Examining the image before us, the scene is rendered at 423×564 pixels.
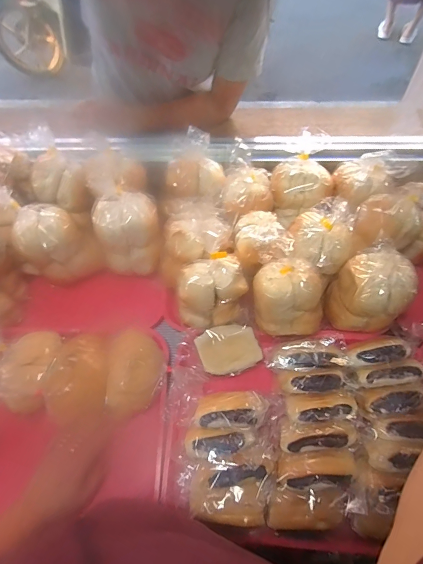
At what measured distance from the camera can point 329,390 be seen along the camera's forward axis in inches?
20.15

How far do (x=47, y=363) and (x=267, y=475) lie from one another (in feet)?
1.209

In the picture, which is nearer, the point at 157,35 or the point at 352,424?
the point at 352,424

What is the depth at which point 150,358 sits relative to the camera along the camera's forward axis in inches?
21.30

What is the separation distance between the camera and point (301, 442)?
49.1 centimetres

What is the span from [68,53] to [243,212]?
86.71 inches

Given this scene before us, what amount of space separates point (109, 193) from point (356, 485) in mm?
564

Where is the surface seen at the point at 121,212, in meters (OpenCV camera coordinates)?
(-0.146, -0.111, 0.579)

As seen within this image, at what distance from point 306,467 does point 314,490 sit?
0.029 meters

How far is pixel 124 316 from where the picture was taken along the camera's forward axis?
0.720 m

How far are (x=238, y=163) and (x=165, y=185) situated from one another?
0.459 feet

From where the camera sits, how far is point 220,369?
1.880 feet

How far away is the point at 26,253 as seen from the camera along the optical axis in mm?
579

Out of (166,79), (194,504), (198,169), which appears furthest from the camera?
(166,79)

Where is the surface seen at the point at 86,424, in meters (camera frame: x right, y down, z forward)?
(-0.186, 0.212, 0.521)

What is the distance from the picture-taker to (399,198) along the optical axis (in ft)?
1.941

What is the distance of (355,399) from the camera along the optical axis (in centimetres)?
51.5

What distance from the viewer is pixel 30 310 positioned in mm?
646

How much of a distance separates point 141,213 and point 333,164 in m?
0.364

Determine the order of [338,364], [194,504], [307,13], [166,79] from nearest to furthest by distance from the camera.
[194,504] < [338,364] < [166,79] < [307,13]

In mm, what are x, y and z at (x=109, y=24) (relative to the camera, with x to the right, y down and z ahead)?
(-178, -450, 635)

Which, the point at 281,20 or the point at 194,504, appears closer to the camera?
the point at 194,504
